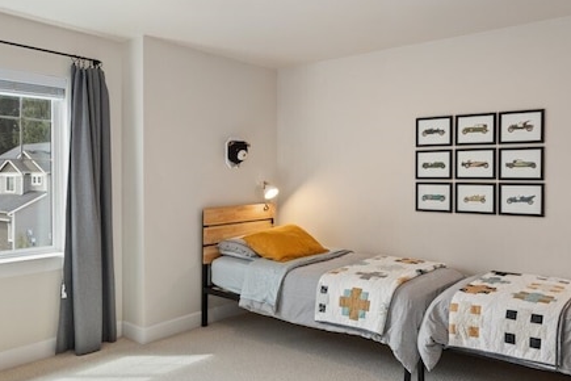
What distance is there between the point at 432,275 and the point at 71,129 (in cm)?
284

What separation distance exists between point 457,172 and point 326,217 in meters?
1.32

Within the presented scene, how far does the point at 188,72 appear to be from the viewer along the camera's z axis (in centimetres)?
410

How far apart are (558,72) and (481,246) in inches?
54.6

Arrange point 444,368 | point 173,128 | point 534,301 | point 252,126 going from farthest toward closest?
point 252,126, point 173,128, point 444,368, point 534,301

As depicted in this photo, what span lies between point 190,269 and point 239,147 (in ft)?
3.94

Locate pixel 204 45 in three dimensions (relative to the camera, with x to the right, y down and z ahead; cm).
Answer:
(-68, -121, 402)

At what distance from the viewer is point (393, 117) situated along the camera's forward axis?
4.33 m

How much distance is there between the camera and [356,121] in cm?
455

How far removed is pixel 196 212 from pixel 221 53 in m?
1.42

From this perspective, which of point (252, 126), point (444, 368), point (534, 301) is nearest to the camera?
point (534, 301)

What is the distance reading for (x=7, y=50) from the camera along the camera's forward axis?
3.26 meters

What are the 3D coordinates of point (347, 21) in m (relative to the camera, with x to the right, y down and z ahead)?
(0.44, -1.21, 3.51)

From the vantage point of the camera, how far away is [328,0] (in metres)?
3.07

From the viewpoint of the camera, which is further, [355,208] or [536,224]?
[355,208]

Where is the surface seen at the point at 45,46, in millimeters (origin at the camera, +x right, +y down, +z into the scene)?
(-1744, -1044, 3457)

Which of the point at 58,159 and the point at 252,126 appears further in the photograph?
the point at 252,126

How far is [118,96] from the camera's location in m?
3.91

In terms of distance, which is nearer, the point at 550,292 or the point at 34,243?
the point at 550,292

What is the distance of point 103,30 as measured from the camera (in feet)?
12.0

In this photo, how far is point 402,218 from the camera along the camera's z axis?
170 inches

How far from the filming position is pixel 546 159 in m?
3.62

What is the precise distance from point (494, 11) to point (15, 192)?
3601 millimetres
